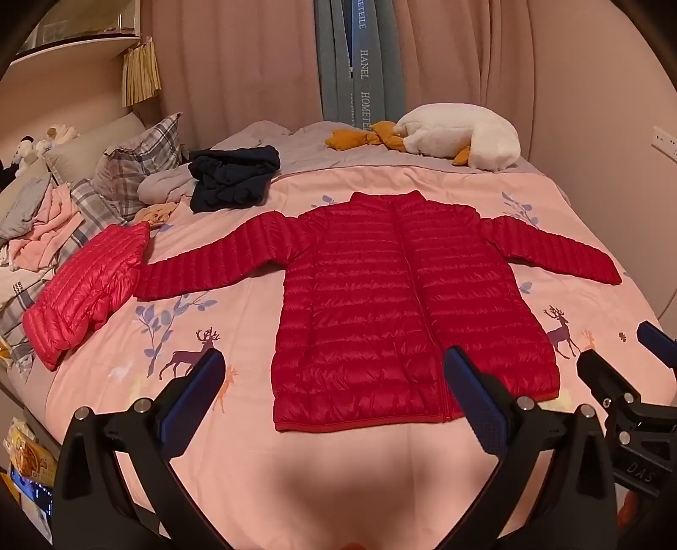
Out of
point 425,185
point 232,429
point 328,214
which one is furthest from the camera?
point 425,185

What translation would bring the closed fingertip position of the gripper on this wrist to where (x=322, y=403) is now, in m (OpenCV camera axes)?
(-0.015, 0.110, 0.138)

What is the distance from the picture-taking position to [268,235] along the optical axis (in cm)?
51.6

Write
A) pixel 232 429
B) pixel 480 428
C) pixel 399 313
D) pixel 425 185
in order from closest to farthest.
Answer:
pixel 480 428
pixel 232 429
pixel 399 313
pixel 425 185

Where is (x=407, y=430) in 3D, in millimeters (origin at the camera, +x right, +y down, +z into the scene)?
(84, 181, 256)

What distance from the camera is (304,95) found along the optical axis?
1.182 metres

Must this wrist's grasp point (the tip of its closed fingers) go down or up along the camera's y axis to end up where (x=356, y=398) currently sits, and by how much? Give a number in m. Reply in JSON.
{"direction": "down", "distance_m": 0.103}

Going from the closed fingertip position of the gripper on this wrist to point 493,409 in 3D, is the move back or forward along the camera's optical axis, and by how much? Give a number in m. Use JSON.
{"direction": "back", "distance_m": 0.065}

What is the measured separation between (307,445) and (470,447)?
0.626 ft

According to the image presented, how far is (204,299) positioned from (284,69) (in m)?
1.321

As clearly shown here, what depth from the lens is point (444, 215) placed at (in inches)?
22.33

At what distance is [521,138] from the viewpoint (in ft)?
3.780

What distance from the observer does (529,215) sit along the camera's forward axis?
605 mm

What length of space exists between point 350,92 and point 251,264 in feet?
3.962

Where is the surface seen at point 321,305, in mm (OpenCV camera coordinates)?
(-21, 47, 395)

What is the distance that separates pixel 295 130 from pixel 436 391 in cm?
149.1

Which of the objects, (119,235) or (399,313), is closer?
(399,313)

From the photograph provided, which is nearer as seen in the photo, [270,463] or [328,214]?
[270,463]

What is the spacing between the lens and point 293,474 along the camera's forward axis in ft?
0.738

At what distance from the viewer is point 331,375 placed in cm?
29.3

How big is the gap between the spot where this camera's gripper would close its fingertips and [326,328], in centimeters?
23.2

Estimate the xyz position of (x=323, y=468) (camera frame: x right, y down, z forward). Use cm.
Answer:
(-1.4, 21.4, 23.0)

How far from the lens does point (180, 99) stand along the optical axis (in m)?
1.120

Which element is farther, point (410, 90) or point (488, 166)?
point (410, 90)

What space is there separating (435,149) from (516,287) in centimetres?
64.3

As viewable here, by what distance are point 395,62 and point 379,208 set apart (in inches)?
41.52

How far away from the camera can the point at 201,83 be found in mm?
1078
